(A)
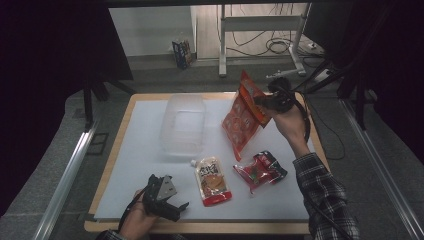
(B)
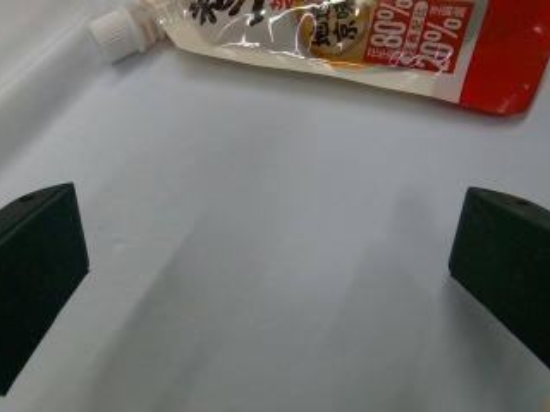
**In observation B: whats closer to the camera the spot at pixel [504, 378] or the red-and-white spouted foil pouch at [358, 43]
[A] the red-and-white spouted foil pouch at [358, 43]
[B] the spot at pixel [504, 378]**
B

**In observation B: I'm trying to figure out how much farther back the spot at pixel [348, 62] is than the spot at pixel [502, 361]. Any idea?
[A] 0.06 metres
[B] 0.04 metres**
B

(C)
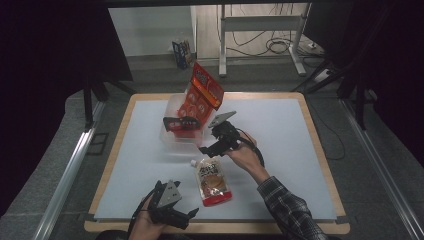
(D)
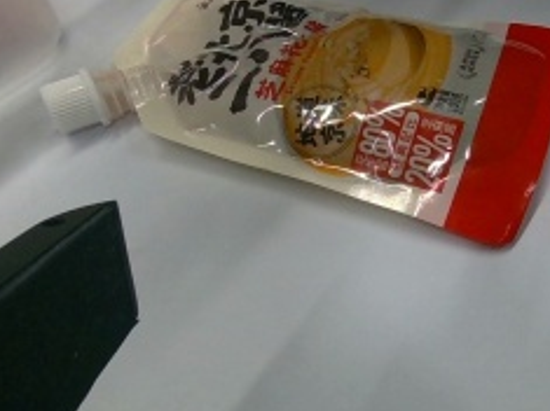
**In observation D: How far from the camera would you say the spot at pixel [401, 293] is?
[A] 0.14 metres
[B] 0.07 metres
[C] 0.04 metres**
A

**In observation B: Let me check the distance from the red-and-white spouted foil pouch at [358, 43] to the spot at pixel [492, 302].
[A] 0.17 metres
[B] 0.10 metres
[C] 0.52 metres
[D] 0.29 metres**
B

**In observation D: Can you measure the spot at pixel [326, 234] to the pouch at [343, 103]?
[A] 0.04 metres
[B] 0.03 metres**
A

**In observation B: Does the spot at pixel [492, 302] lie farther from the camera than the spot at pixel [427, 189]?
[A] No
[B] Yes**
A

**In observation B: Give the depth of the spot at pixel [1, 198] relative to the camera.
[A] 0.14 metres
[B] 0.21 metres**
A

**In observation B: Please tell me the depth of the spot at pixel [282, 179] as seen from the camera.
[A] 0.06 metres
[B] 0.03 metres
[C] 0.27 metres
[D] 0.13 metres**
D

